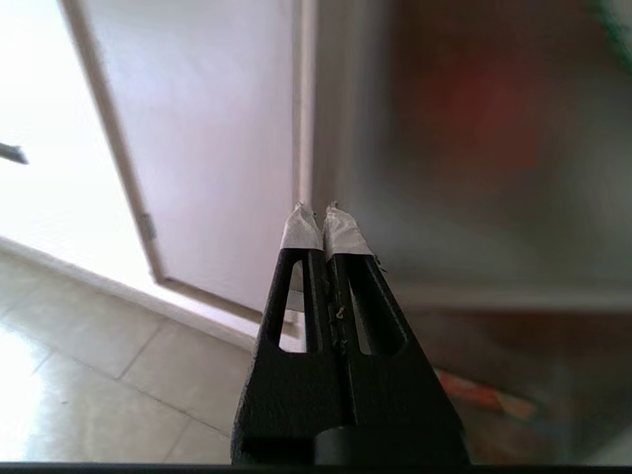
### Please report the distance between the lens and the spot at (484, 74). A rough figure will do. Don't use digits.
fifty-two centimetres

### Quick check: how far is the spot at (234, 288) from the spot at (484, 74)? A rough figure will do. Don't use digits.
one hundred three centimetres

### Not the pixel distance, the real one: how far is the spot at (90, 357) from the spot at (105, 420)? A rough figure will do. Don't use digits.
twenty-six centimetres

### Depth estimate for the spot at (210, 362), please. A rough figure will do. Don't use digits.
one hundred forty-five centimetres

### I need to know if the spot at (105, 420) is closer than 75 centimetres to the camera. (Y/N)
N

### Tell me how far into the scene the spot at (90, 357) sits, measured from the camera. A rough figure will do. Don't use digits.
one hundred forty-three centimetres

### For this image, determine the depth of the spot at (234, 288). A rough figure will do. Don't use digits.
one hundred thirty-six centimetres

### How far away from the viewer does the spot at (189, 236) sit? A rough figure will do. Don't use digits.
one hundred twenty-seven centimetres

